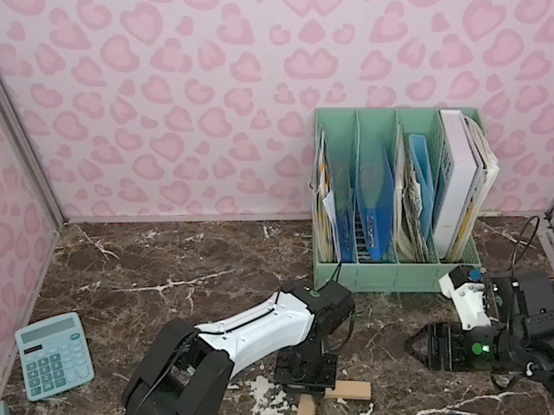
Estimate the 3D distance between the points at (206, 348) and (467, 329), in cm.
36.6
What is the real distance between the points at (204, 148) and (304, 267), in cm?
34.0
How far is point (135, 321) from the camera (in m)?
1.060
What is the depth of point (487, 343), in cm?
67.0
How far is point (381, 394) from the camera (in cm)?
95.0
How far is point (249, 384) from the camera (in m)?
0.968
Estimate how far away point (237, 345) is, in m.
0.585
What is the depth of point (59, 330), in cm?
101.3
